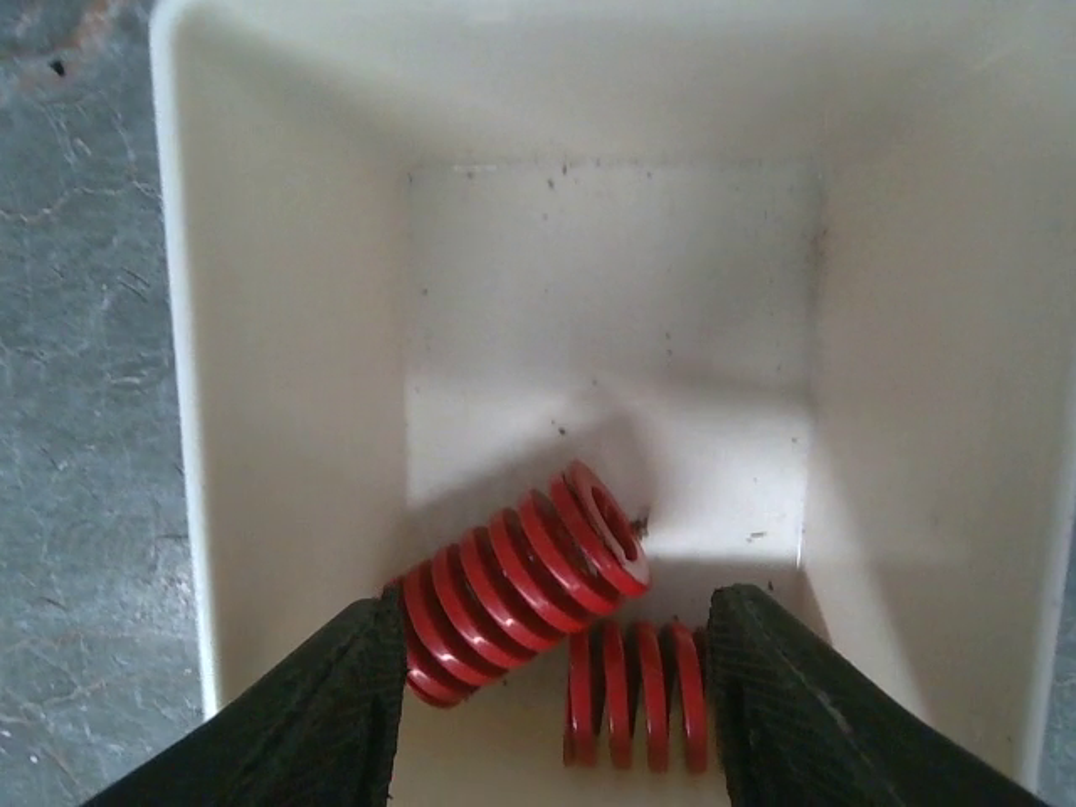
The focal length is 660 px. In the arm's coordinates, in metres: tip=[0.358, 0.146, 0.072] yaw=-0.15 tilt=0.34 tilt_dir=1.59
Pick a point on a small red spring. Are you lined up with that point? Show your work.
Small red spring: pixel (528, 579)
Going straight down, the gripper lands at: (550, 557)
Error right in the picture ~ -0.004 m
Error up in the picture ~ -0.005 m
Picture right, in the arm's axes = (cos(yaw), sin(yaw)) = (cos(-0.15), sin(-0.15)) = (0.989, -0.149)
Picture up, in the arm's axes = (-sin(yaw), cos(yaw)) = (0.149, 0.989)
Move = error right * picture right + error up * picture up = -0.004 * (0.989, -0.149) + (-0.005) * (0.149, 0.989) = (-0.005, -0.004) m
Goal = tip + move = (0.358, 0.146) + (-0.005, -0.004) = (0.353, 0.142) m
Distance to move = sqrt((-0.005)**2 + (-0.004)**2) = 0.006 m
Lined up (within 0.02 m)? 0.006 < 0.02, so yes
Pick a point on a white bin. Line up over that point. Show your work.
White bin: pixel (733, 253)
Going straight down, the gripper lands at: (550, 557)
Error right in the picture ~ 0.038 m
Error up in the picture ~ 0.057 m
Picture right, in the arm's axes = (cos(yaw), sin(yaw)) = (cos(-0.15), sin(-0.15)) = (0.989, -0.149)
Picture up, in the arm's axes = (-sin(yaw), cos(yaw)) = (0.149, 0.989)
Move = error right * picture right + error up * picture up = 0.038 * (0.989, -0.149) + 0.057 * (0.149, 0.989) = (0.046, 0.051) m
Goal = tip + move = (0.358, 0.146) + (0.046, 0.051) = (0.404, 0.197) m
Distance to move = sqrt(0.046**2 + 0.051**2) = 0.069 m
Lined up to begin with (within 0.02 m)? 0.069 >= 0.02, so no
